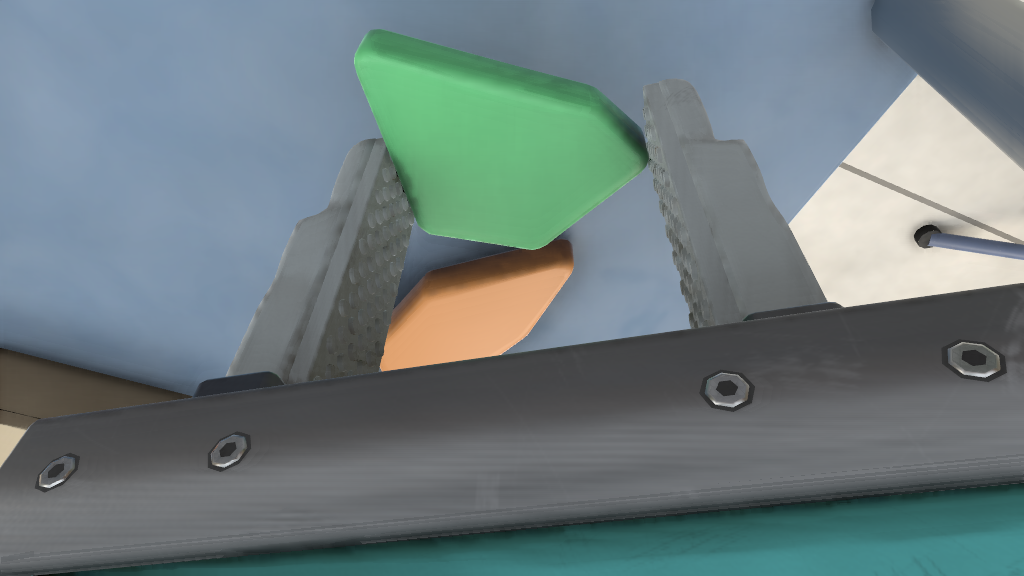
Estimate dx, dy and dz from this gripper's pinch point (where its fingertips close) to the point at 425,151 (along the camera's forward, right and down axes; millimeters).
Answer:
(-9, -21, 2)

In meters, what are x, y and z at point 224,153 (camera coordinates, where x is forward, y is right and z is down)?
(0.198, -0.088, -0.041)

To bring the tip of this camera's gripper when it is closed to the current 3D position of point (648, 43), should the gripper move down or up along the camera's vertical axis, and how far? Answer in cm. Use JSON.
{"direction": "up", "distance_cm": 3.3}

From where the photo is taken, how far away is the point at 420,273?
22.8 centimetres

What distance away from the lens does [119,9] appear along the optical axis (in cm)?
17.0

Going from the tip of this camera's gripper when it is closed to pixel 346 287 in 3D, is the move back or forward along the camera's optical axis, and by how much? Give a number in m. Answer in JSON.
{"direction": "back", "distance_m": 0.039}

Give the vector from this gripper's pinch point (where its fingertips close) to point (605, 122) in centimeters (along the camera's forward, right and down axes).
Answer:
(-1.4, 1.7, -0.3)

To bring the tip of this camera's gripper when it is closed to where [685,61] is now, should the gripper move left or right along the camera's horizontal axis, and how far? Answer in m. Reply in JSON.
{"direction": "right", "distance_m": 0.045}

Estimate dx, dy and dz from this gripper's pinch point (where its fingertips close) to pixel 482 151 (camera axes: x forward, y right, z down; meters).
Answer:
(-0.009, -0.009, 0.002)

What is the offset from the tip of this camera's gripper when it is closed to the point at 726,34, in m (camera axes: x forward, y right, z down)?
(0.022, 0.054, -0.035)

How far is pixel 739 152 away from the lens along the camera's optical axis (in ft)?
0.360

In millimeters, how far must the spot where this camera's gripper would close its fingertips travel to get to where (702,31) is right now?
64

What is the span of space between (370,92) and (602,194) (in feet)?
0.179

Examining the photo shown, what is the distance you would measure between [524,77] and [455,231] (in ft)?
0.129

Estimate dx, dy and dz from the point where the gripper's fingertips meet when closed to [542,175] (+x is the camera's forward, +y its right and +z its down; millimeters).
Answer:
(-6, 5, 7)

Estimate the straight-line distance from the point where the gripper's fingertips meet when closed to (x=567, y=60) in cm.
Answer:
4.3

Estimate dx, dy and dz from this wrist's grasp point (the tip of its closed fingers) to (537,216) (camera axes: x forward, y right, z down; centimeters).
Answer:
(0.2, 0.4, 1.5)

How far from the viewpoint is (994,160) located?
1.140 m

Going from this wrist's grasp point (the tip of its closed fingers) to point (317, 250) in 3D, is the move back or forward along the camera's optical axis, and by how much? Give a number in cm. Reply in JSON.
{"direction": "back", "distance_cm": 3.3}

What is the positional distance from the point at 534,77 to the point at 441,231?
42mm
